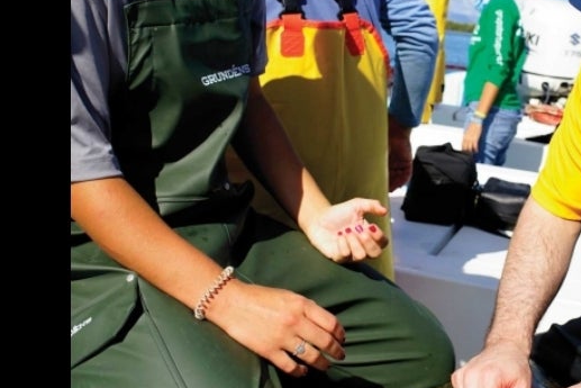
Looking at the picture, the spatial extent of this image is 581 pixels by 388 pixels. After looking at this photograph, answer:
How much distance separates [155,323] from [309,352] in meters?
0.35

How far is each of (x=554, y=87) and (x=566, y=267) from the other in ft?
25.3

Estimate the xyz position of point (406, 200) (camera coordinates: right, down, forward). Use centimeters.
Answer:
(59, 4, 419)

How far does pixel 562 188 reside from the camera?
6.77 feet

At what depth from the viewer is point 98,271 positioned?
6.55 ft

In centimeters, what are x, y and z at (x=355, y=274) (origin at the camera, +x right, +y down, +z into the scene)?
(19, 23, 238)

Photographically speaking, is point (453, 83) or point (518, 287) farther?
point (453, 83)

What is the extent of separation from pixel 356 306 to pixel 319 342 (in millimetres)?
521

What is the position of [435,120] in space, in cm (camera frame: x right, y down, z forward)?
(177, -90, 996)

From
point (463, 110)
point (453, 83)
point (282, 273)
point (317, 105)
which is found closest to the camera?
point (282, 273)

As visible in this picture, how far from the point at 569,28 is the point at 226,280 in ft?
27.0

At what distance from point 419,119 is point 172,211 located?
1.67 metres

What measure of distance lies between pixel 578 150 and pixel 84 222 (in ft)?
3.90

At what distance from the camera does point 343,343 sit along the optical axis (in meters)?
2.04

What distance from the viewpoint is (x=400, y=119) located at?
3520mm

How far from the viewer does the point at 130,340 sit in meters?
1.90

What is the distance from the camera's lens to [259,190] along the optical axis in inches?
108

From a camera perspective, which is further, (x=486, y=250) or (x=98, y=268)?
(x=486, y=250)

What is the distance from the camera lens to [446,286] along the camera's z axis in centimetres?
324

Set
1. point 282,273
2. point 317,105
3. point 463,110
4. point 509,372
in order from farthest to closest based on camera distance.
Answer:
point 463,110 → point 317,105 → point 282,273 → point 509,372

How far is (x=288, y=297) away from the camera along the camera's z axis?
1838 mm

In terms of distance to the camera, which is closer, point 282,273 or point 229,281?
point 229,281

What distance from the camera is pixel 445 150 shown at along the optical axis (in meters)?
4.09
